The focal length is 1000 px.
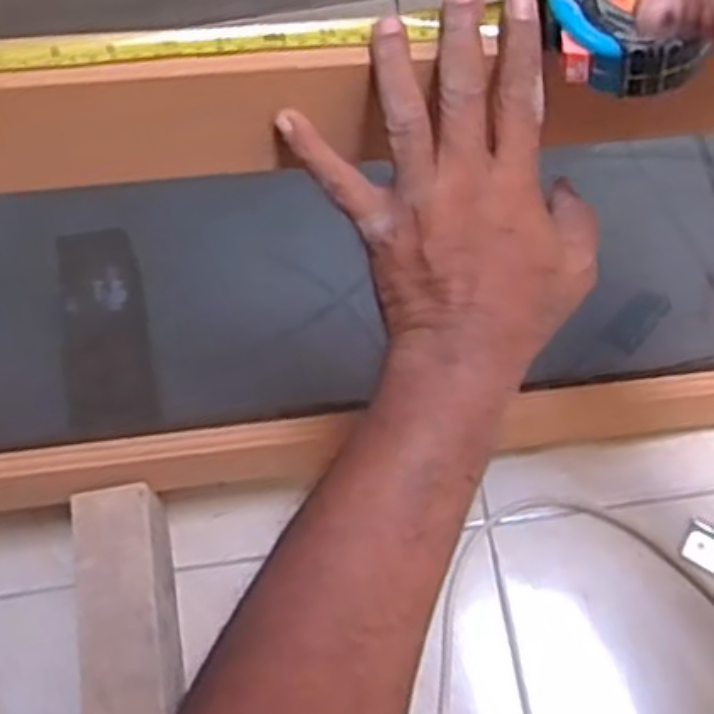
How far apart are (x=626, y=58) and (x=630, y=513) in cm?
49.4

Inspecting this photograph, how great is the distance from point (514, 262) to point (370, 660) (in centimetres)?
19.5

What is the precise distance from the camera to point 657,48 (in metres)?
0.439

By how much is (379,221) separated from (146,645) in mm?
397

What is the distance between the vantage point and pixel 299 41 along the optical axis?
483mm

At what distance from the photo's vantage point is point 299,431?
2.460 ft

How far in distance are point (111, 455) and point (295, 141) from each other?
1.153 ft

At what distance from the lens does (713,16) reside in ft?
1.286

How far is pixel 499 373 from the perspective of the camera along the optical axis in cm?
44.8

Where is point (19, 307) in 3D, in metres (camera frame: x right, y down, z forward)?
(-0.344, -0.050, 1.010)

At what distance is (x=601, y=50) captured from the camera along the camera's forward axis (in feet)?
1.468

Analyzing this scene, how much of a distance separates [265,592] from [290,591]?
0.012m

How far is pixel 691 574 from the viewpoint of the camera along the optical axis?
82.6 centimetres

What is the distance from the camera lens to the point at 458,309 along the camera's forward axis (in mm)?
464

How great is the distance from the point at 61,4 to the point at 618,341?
587 millimetres

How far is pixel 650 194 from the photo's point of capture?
3.553ft

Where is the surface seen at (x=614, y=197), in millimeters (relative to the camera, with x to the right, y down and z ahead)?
(288, -178, 1118)

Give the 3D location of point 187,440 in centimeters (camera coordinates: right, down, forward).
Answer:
(-12.9, 6.3, 75.3)
